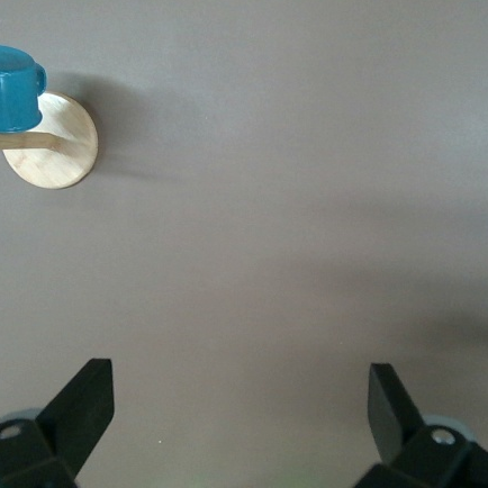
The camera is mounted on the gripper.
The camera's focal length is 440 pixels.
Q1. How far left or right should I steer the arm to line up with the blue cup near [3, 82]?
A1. left by 258 millimeters

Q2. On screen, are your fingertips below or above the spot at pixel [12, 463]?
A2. above

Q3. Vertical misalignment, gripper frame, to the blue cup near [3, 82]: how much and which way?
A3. up by 179 millimeters

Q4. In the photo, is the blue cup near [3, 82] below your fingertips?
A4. no

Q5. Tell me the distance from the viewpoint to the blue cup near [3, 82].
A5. about 436 millimeters

